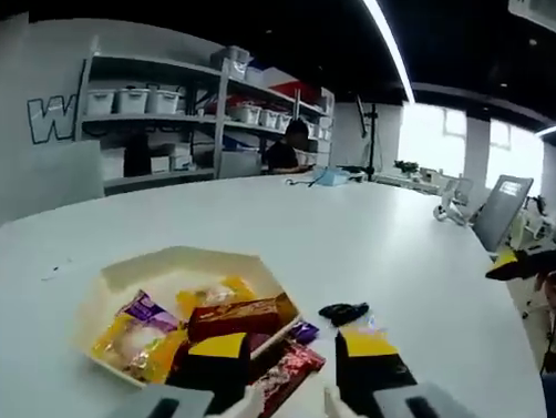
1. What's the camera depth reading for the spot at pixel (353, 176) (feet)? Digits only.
5.1
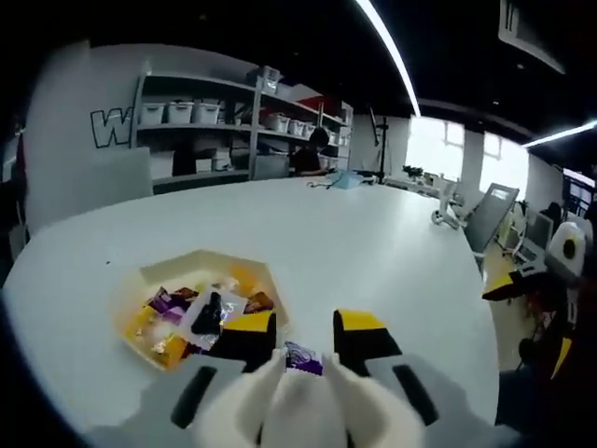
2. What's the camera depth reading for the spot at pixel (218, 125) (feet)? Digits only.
5.9
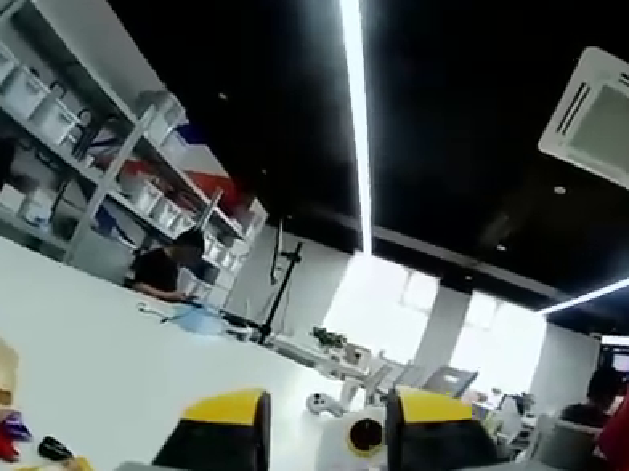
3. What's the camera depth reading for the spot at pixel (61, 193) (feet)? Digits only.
7.6
